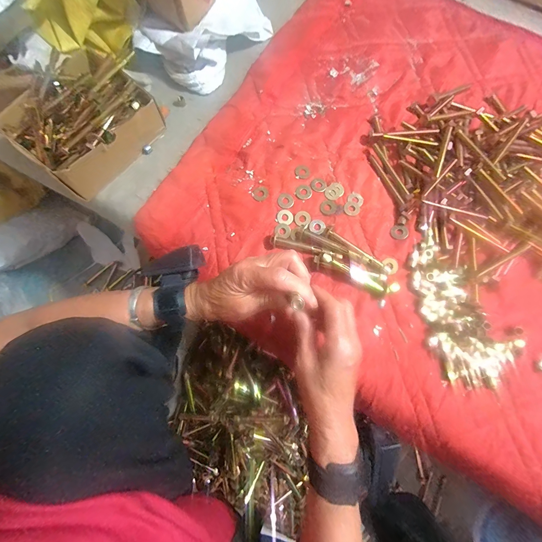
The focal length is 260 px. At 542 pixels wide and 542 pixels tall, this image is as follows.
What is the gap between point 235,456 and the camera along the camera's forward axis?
0.50 m

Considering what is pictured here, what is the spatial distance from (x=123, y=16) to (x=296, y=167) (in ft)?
1.20

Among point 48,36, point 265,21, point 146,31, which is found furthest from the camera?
point 265,21

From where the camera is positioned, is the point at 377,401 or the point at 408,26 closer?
the point at 377,401

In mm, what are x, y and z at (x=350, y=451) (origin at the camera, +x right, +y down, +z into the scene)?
(76, 171, 246)

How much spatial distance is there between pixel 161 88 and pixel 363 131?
35.6 cm

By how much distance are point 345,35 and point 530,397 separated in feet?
2.12

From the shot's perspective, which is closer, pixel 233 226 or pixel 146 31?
pixel 233 226

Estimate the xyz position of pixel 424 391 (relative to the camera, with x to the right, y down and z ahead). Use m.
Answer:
(0.200, 0.157, 0.339)

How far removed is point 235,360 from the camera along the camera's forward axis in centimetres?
52.0

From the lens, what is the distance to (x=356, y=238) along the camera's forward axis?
38.9cm

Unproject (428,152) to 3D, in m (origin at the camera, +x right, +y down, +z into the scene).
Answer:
(0.247, -0.185, 0.408)

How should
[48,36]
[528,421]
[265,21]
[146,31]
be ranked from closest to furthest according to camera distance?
[528,421] < [48,36] < [146,31] < [265,21]

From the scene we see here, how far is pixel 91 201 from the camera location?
0.40m

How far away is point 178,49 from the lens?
420 millimetres

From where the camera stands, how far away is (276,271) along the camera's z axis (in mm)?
241

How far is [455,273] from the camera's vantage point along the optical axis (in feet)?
1.23

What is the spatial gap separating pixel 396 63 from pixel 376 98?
8.9 cm

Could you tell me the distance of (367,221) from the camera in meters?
0.40

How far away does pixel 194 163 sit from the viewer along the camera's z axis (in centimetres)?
41.3

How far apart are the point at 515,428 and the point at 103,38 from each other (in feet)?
2.71

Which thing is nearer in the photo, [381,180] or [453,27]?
[381,180]

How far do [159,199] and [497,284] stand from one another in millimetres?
513
